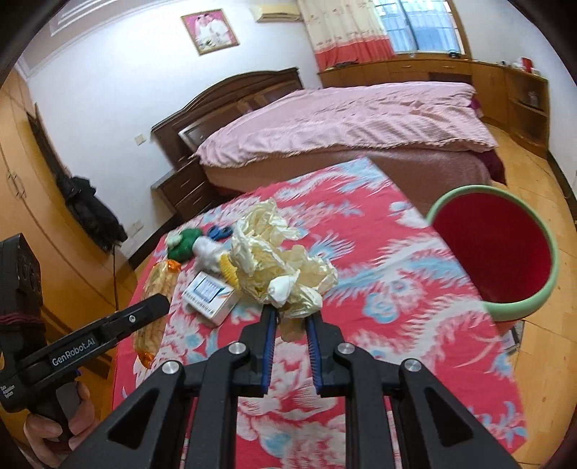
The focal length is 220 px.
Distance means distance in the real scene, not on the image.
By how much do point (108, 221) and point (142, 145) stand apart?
852mm

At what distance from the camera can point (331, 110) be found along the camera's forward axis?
1.23 meters

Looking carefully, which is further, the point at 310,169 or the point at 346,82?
the point at 346,82

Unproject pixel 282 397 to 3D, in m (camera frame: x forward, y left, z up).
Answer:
(0.173, 0.006, -0.136)

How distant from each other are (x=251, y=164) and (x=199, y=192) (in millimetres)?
743

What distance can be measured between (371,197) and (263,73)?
271.4cm

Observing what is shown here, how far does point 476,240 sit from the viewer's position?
1.057 feet

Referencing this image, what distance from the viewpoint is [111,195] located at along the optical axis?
145.1 cm

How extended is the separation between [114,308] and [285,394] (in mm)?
980

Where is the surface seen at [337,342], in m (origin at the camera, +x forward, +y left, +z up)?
(0.081, -0.019, -0.037)

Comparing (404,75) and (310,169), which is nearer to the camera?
(310,169)

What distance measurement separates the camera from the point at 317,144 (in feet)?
2.85

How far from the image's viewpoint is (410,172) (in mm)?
633

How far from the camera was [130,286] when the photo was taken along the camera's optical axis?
1244 mm

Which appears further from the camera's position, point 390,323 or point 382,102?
point 382,102

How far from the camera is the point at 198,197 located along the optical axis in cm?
174.1

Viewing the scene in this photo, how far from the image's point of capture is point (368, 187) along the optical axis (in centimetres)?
35.7

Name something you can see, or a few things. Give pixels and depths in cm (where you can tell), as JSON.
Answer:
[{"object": "white wall", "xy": [108, 82]}, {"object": "red green-rimmed bucket", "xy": [519, 306]}, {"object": "crumpled cream plastic bag", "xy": [273, 260], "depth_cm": 11.3}]
